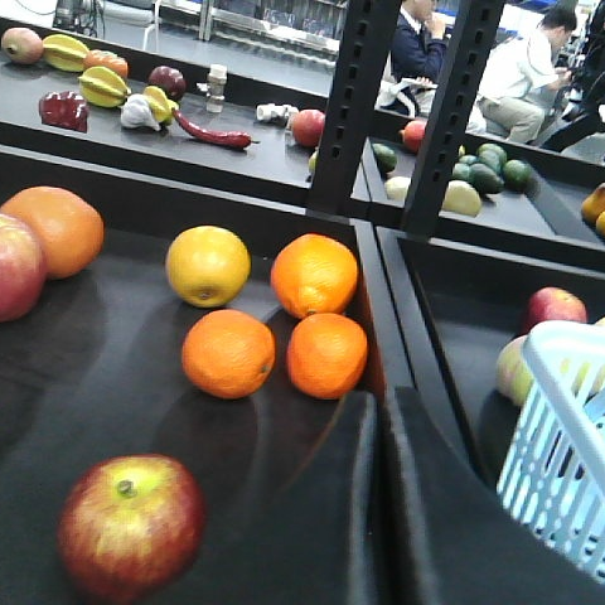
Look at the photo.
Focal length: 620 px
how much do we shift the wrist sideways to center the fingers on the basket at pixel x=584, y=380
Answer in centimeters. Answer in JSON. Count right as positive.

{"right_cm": 16.4}

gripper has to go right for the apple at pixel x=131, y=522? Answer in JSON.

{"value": false}

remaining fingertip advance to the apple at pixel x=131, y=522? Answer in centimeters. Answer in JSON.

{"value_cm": 14.8}

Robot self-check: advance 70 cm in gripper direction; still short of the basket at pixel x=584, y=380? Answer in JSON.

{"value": false}

